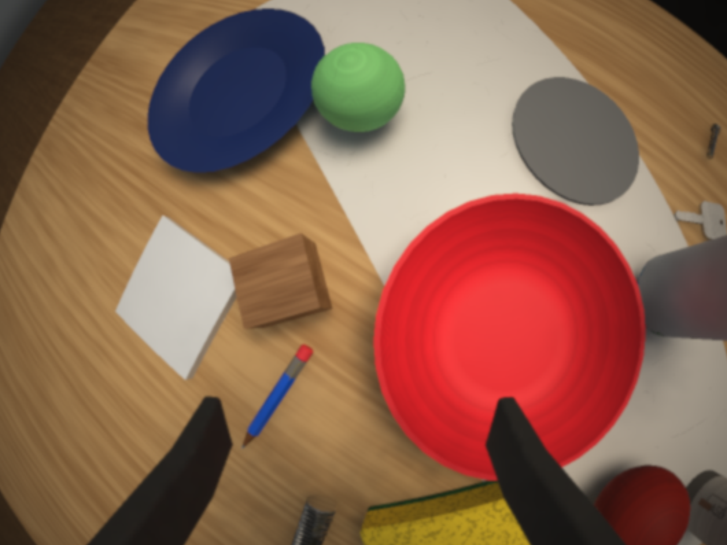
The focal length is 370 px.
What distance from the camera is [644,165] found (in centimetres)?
19.9

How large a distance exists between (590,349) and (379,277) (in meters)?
0.134

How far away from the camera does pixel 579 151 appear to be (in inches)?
8.05

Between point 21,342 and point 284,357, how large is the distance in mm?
324

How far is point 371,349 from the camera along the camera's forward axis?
21.6 cm

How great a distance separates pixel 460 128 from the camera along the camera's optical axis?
0.730 feet

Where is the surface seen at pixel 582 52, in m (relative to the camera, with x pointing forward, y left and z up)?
(0.215, -0.169, 0.169)

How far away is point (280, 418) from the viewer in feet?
0.721

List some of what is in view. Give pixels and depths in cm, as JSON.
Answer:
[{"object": "can", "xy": [720, 287], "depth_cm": 11.0}, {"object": "tile", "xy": [177, 297], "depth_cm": 23.2}, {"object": "bowl", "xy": [509, 330], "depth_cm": 20.0}, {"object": "block", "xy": [279, 282], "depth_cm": 20.0}, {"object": "ball", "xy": [358, 87], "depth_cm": 18.1}, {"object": "pencil", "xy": [279, 393], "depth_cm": 21.3}]

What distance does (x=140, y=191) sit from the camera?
259 mm

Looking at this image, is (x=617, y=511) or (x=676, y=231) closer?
(x=617, y=511)

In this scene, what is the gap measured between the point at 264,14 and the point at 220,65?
5.6 cm

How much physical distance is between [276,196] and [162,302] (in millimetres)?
110

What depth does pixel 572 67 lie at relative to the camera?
0.704 feet

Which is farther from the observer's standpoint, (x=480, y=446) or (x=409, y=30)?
(x=409, y=30)

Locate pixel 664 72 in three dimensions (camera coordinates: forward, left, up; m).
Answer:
(0.202, -0.250, 0.167)

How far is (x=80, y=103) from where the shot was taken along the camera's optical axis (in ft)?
0.964
